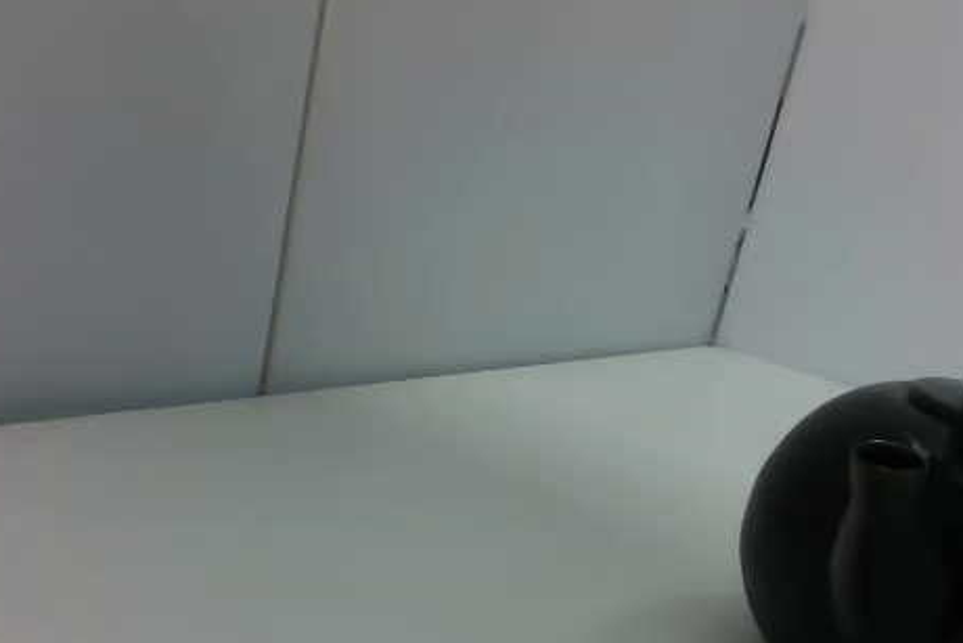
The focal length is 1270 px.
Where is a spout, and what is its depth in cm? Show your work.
Location: (888, 566)
Edges: (834, 548), (938, 548)
Apparent span = 938 − 834 = 104 px
Actual span ≈ 2.3 cm
Depth = focal length × actual span / apparent span = 1270 × 2.3 / 104 = 28.1 cm
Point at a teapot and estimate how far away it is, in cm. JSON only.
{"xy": [911, 522], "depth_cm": 28.2}
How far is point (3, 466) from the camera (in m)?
0.411
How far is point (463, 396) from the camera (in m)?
0.598
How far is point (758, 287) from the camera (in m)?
0.808
